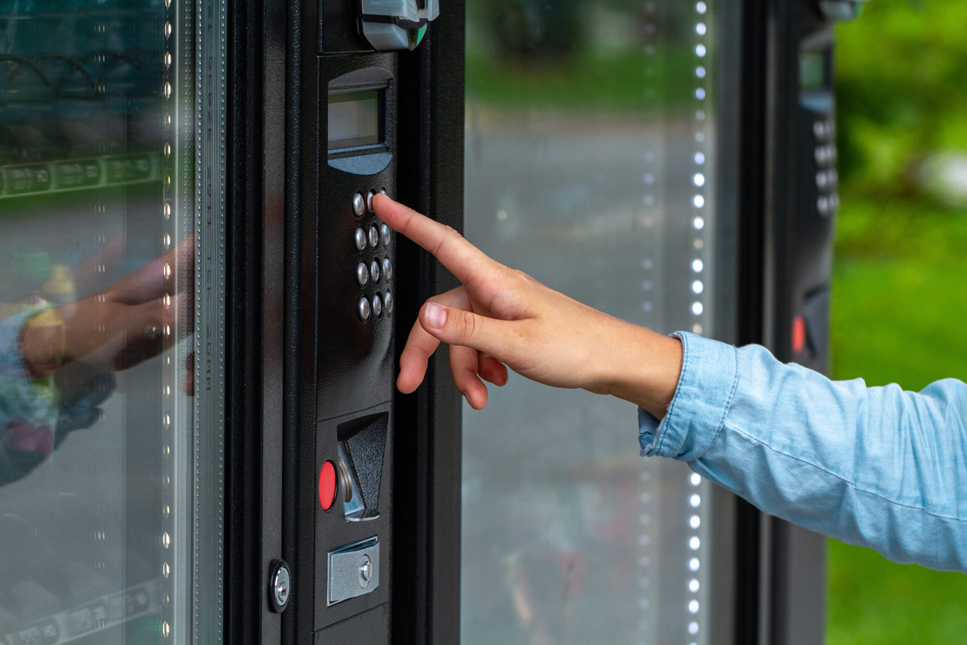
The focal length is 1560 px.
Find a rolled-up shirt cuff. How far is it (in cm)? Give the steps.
Position in the image: (693, 401)
Endpoints: (665, 455), (722, 342)
Size in the image = sqrt((722 - 665)**2 + (455 - 342)**2) = 127 px
Real size ~ 7.5 cm
Depth = focal length * real size / size in the image = 1560 * 7.5 / 127 = 92.1 cm
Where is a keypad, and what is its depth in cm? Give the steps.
Position in the image: (371, 262)
Endpoints: (366, 192), (375, 320)
Size in the image = sqrt((375 - 366)**2 + (320 - 192)**2) = 128 px
Real size ~ 7.8 cm
Depth = focal length * real size / size in the image = 1560 * 7.8 / 128 = 95.1 cm
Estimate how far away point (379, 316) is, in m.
0.96
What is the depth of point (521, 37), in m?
1.09
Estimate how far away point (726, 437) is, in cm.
93.3
